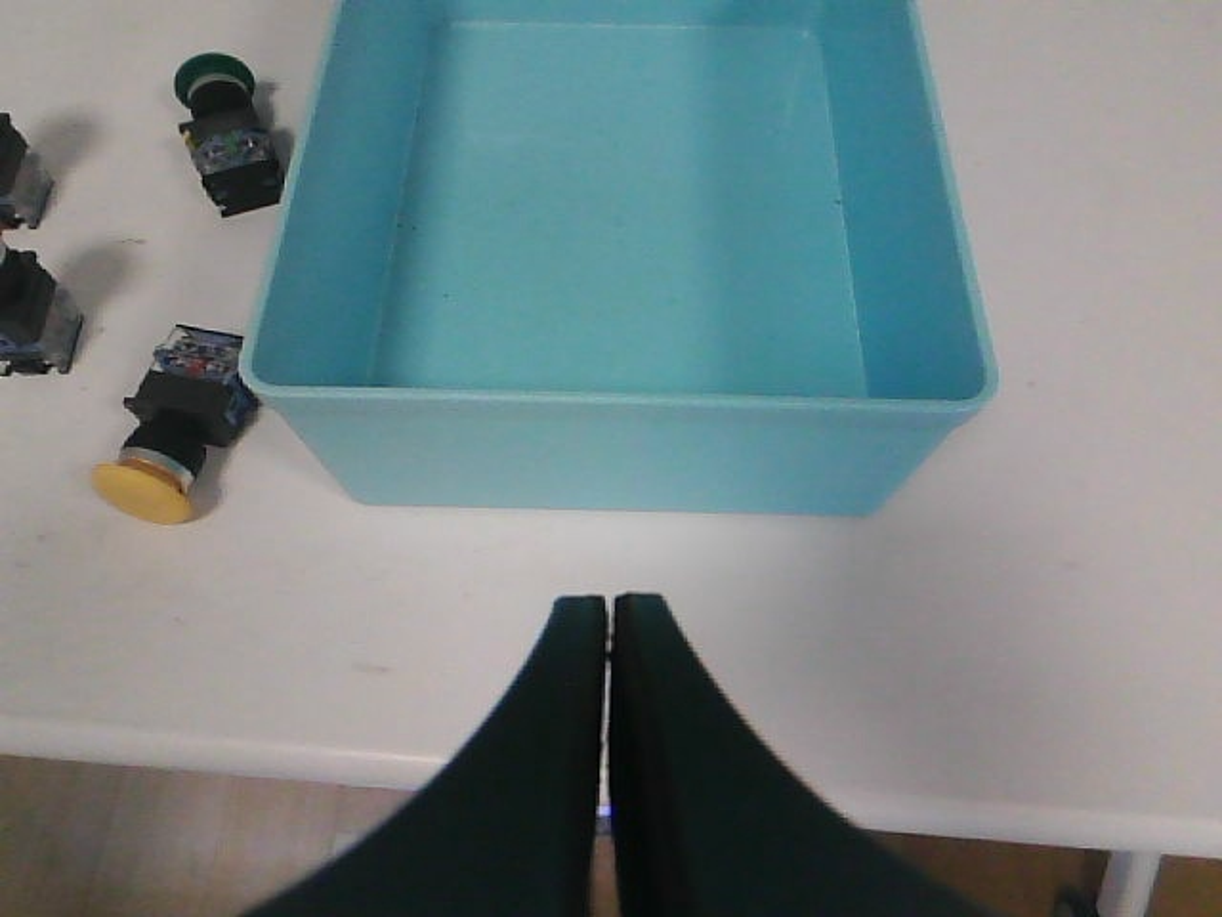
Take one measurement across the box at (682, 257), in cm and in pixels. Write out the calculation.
Physical size ≈ 23.2 cm
Endpoints: (273, 257), (969, 257)
Apparent size = 969 - 273 = 696 px
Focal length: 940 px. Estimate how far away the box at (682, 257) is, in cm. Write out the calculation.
Distance from the camera = focal length * physical size / apparent size = 940 * 23.2 / 696 = 31.3 cm
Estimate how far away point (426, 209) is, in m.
0.454
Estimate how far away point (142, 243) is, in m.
0.448
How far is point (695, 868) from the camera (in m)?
0.061
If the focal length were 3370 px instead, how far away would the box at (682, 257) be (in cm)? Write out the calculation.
Distance from the camera = focal length * physical size / apparent size = 3370 * 23.2 / 696 = 112.3 cm
